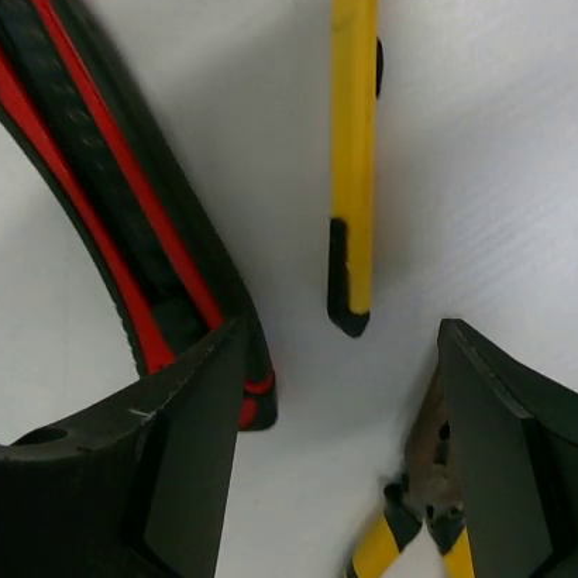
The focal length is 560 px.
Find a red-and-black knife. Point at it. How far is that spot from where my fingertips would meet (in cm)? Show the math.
Where the fingertips would meet: at (342, 330), depth ≈ 14.9 cm
Red-and-black knife: at (58, 85), depth ≈ 13.6 cm
Ahead = object depth - fingertip depth = 13.6 - 14.9 = -1.3 cm
Right of the fingertips ≈ -7.0 cm
Down from the fingertips ≈ -6.2 cm
Total distance = √(ahead² + right² + down²) = √((-1.3)² + (-7.0)² + (-6.2)²) = 9.4 cm
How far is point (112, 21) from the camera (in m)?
0.14
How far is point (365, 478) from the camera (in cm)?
20.5
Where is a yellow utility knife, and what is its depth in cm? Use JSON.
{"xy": [357, 45], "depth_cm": 13.3}
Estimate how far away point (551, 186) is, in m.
0.16
